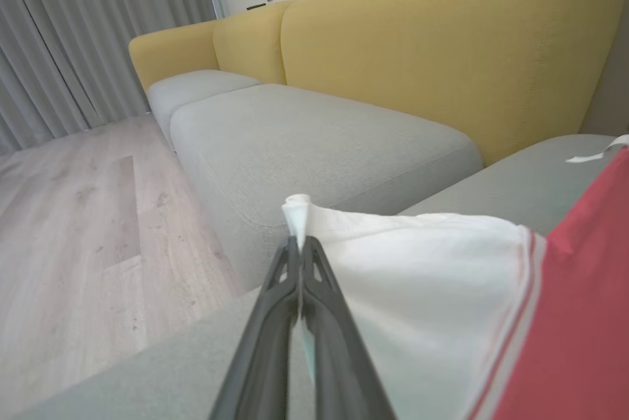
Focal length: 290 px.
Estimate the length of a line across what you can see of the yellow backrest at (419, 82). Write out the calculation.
True size: about 108.8 cm
Edges: (287, 82), (597, 82)
Size in the image = 597 - 287 = 310 px
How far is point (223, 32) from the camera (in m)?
1.889
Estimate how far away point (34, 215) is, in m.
1.389
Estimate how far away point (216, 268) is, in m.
0.887
